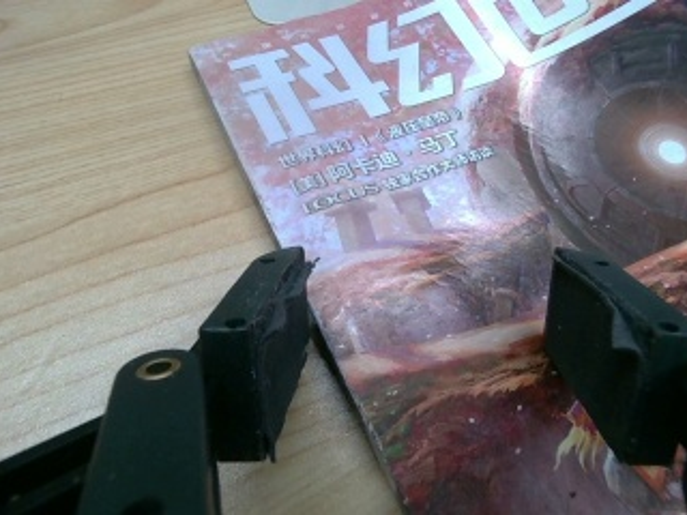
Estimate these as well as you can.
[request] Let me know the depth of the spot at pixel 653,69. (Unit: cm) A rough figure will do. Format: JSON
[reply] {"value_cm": 15}
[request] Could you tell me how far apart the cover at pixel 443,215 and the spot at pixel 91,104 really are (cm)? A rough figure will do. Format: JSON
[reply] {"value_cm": 11}
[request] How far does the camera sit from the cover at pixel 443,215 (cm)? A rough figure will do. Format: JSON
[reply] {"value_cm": 11}
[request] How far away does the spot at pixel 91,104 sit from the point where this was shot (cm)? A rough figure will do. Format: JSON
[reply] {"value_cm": 15}
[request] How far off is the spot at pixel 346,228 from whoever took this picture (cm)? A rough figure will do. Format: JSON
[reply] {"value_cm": 11}
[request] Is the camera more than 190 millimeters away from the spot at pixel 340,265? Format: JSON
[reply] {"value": false}
